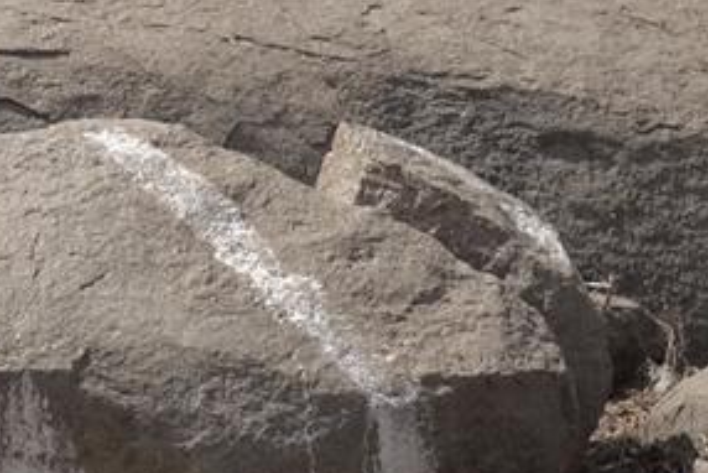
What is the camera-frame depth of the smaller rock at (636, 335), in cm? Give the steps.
Opposite edges: (596, 288), (621, 395)
Actual size across the line of sight ≈ 26.4 cm
Size in the image = √((621 − 596)² + (395 − 288)²) = 110 px
Focal length ≈ 2300 px
Depth = focal length × actual size / size in the image = 2300 × 26.4 / 110 = 552.0 cm
